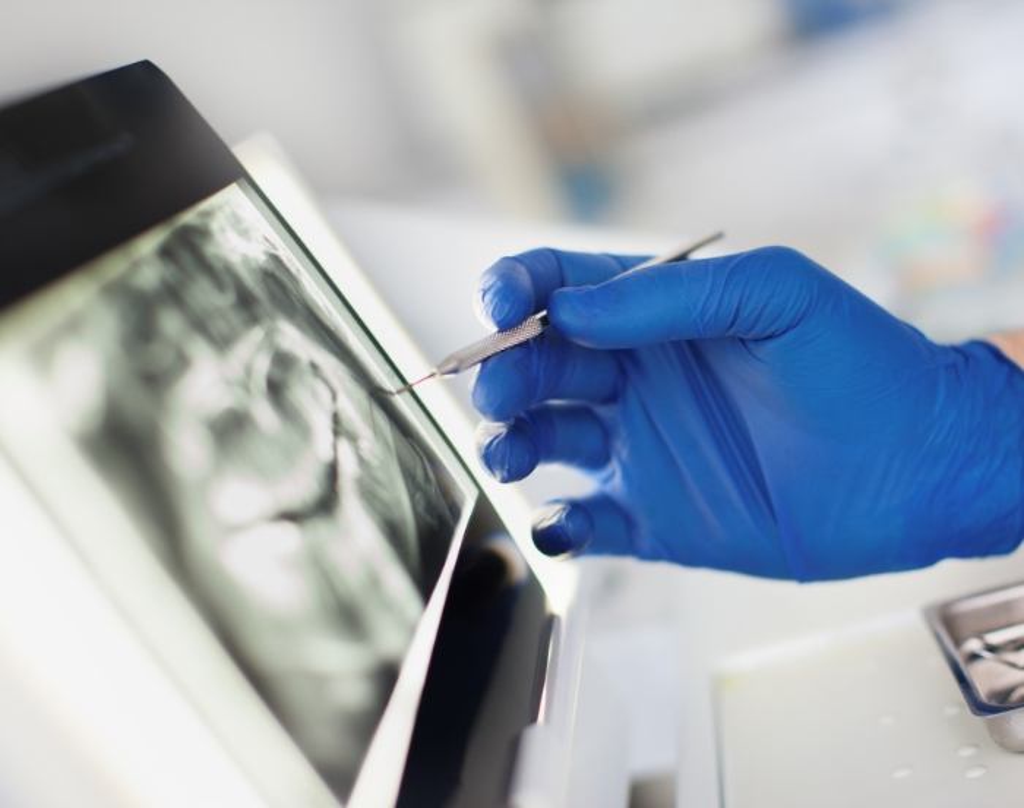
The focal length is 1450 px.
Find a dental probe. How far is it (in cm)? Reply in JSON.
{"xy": [530, 325], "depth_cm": 51.8}
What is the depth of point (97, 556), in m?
0.363
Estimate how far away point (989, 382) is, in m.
0.598
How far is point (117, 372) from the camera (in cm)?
38.4
